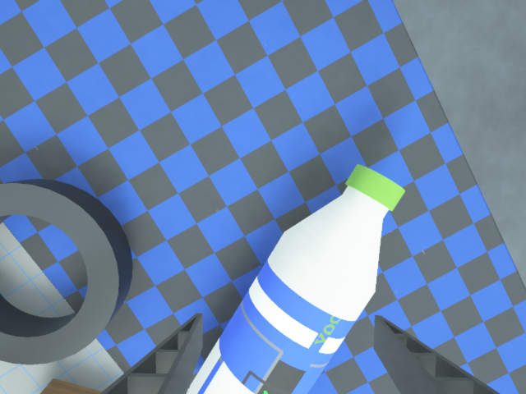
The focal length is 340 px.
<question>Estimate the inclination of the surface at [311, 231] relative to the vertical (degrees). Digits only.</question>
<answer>27</answer>
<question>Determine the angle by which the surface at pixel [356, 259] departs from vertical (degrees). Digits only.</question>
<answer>64</answer>
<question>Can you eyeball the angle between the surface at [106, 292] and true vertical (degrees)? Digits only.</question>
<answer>90</answer>
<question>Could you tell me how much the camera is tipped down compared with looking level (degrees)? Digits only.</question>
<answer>81</answer>
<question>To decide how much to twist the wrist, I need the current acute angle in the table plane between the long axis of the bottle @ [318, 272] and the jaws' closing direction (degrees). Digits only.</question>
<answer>60</answer>
